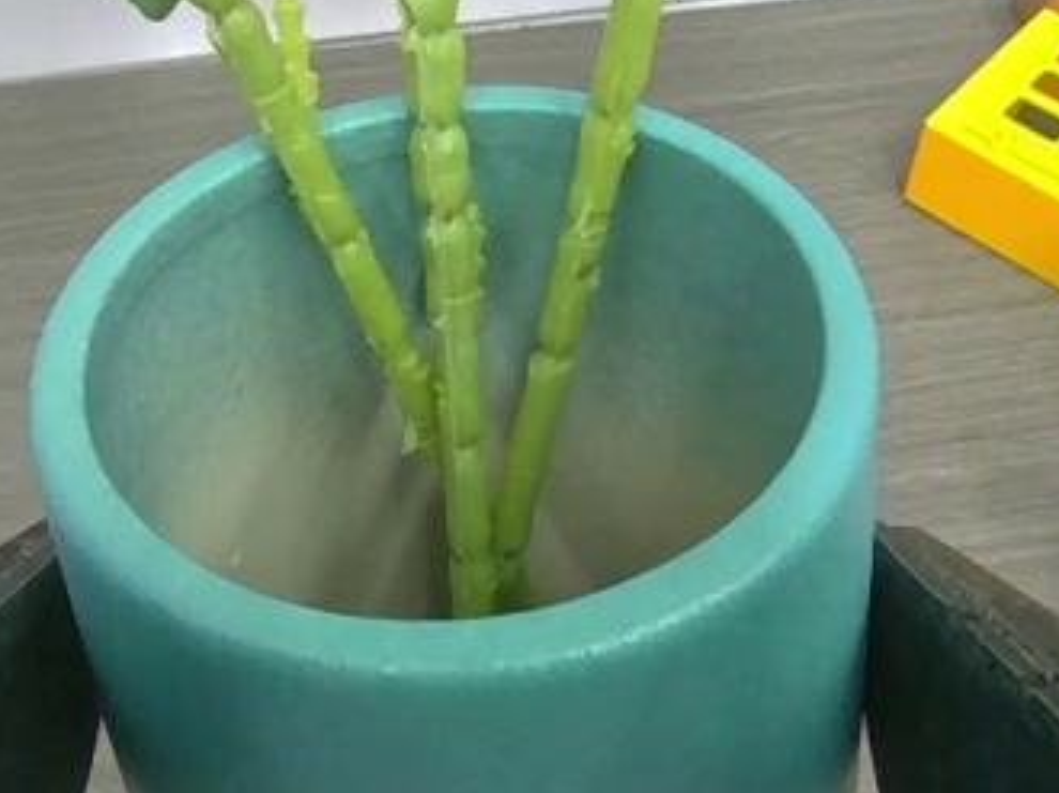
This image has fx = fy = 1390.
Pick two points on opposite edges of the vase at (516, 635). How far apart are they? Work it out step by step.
Real span ≈ 6.0 cm
Edge pixels: (85, 635), (861, 635)
Apparent span = 861 - 85 = 776 px
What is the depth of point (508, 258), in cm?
13.9
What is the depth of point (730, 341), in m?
0.131
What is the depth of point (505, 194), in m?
0.136
